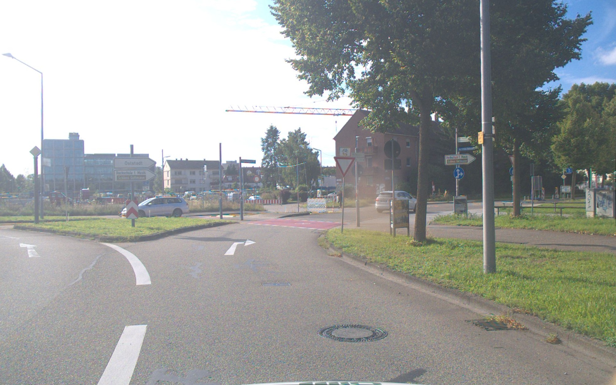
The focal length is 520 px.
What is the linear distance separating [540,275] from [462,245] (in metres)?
4.65

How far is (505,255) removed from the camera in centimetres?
1151

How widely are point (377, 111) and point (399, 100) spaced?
4.07 ft

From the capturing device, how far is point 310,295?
795 centimetres

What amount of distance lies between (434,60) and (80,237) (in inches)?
645

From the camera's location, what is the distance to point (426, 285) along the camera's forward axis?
854cm

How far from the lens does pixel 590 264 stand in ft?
31.9

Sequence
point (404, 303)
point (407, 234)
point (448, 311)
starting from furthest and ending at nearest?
point (407, 234) → point (404, 303) → point (448, 311)

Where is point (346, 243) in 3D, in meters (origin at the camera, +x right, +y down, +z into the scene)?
(0.93, 1.46, 14.66)

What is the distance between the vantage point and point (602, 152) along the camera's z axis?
54148mm

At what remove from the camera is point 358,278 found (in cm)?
964

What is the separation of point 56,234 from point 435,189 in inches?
2303

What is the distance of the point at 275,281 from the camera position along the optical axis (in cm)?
930

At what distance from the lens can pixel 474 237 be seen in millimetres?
16510

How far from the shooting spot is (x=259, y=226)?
25.5m

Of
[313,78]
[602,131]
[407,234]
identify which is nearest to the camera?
[313,78]

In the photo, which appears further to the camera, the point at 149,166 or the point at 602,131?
the point at 602,131

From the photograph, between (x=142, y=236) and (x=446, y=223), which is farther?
(x=446, y=223)

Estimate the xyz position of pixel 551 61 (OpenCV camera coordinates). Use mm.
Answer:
(5003, -2550, 10839)

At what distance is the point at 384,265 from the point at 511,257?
9.56ft

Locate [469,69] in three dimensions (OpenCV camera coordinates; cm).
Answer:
(369, -270, 1225)

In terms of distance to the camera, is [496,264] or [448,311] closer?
[448,311]

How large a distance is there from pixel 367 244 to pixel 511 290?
7.29 metres
